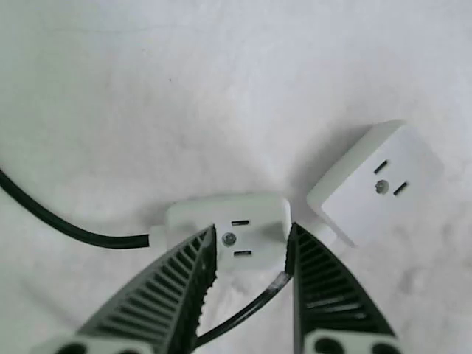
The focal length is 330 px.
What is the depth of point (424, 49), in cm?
13.8
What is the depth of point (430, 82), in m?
0.14
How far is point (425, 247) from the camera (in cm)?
14.9
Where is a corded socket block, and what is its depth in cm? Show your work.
Position in the image: (253, 223)
Edge pixels: (226, 196), (230, 270)
Apparent span = √((230 − 226)² + (270 − 196)²) = 74 px
Physical span ≈ 2.8 cm
Depth = focal length × physical span ÷ apparent span = 330 × 2.8 ÷ 74 = 12.5 cm
